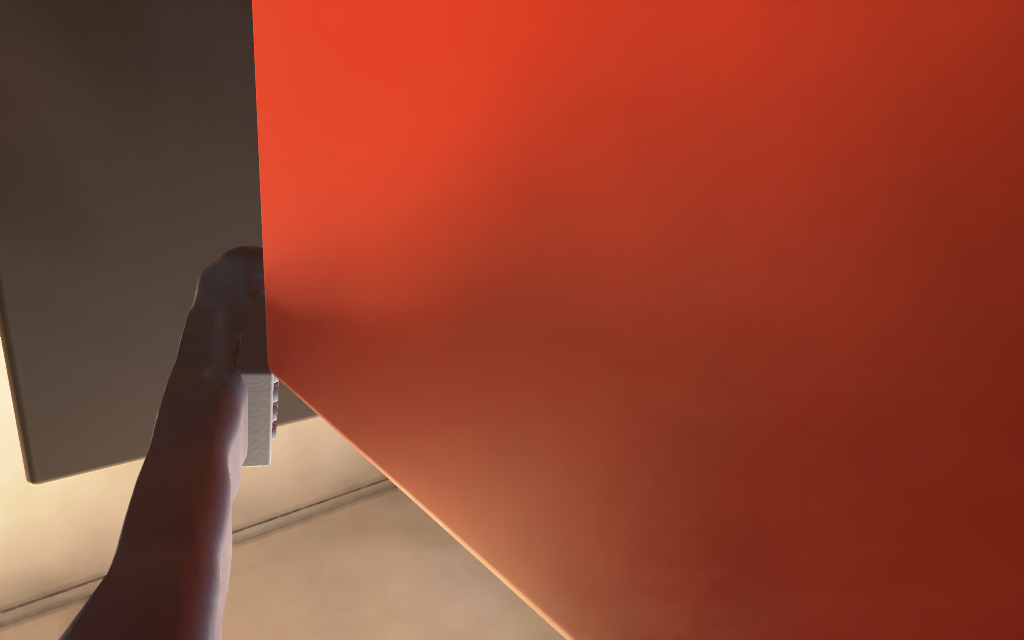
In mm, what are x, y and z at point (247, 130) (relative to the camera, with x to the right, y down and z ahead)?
(-67, -48, 145)

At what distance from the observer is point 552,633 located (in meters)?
2.588

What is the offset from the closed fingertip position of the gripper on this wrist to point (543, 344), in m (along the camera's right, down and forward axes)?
(0.002, -0.005, -0.097)

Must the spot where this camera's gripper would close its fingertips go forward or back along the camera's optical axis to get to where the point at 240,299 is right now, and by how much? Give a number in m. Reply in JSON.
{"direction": "back", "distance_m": 0.029}

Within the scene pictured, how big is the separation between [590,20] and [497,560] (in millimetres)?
39

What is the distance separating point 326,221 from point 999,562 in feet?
0.195

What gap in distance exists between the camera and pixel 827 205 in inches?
0.96

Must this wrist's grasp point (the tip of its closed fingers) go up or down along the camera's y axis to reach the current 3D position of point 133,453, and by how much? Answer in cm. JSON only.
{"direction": "down", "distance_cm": 2.7}

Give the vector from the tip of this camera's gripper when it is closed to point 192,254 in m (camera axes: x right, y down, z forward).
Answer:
(-0.080, -0.023, 0.008)

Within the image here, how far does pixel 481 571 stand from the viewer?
9.633 feet

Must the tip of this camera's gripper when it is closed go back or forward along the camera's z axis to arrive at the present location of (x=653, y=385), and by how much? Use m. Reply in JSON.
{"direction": "back", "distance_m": 0.103}

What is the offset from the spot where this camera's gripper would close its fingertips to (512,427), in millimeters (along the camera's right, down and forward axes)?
(0, 1, -93)

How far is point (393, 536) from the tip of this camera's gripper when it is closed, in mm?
3301

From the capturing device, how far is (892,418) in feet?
0.077

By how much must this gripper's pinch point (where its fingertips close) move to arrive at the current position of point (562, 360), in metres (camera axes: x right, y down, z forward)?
(0.003, -0.004, -0.098)

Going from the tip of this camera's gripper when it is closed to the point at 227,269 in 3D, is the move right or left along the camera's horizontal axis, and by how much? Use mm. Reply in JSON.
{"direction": "left", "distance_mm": 55}

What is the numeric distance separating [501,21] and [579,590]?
0.127ft

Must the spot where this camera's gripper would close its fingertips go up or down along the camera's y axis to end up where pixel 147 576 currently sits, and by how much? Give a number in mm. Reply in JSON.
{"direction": "down", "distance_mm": 20}

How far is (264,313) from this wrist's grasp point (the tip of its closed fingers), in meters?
0.055

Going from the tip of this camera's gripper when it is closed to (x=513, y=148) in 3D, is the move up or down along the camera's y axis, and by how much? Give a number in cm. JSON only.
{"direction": "up", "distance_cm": 1.8}
